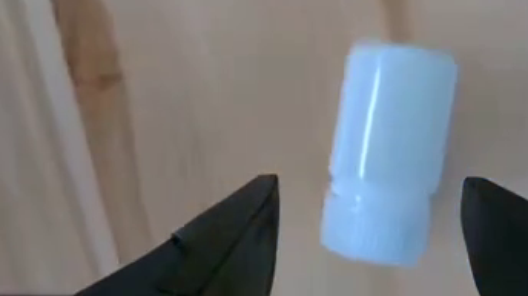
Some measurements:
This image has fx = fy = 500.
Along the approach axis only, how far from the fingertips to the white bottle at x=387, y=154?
0.017 m
